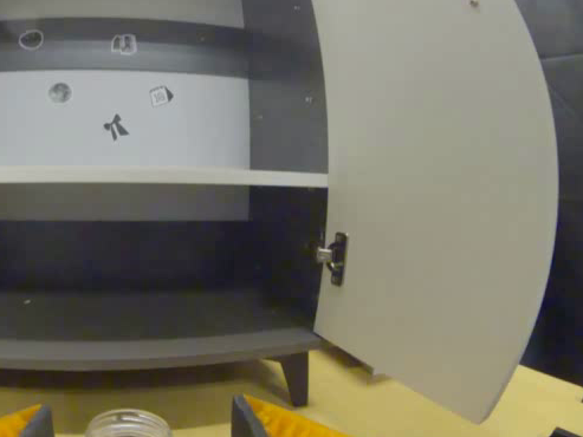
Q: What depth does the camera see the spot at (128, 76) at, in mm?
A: 570 millimetres or so.
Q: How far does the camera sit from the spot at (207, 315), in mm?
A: Maybe 485 millimetres.
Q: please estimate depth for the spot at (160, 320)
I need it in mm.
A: Roughly 449 millimetres.
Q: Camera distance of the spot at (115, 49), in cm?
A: Looks like 55.2 centimetres.
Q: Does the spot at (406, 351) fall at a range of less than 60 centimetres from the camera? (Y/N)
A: Y
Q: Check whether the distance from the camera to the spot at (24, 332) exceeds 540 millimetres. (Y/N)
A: N
